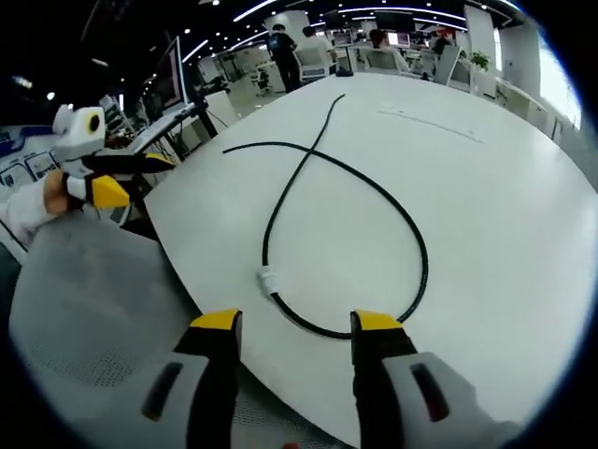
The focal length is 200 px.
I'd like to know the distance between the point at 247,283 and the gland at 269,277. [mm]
38 mm
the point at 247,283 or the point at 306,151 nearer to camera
the point at 247,283
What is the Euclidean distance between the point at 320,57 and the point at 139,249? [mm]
3126 mm
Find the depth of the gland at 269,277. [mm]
203 mm
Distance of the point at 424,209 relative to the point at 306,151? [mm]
244 mm
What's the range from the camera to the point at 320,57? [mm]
2075 mm
